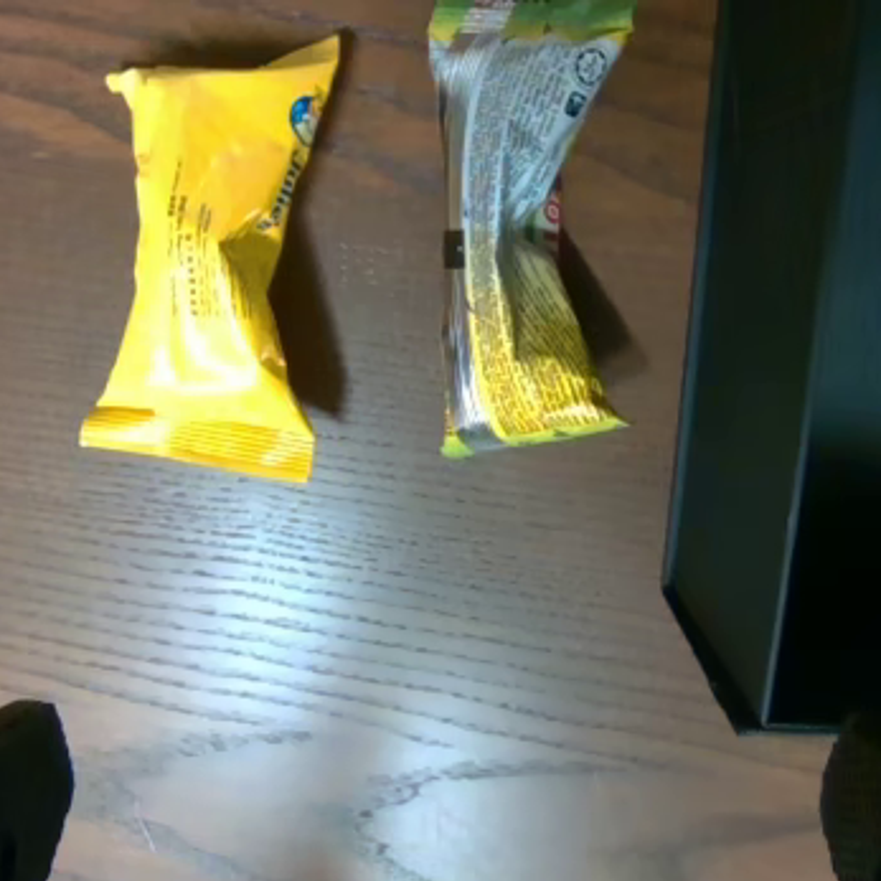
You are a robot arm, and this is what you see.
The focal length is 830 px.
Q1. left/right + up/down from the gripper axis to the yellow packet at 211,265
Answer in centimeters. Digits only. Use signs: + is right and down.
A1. -5.6, -2.5

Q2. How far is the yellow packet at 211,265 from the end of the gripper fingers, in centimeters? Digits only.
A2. 14.8

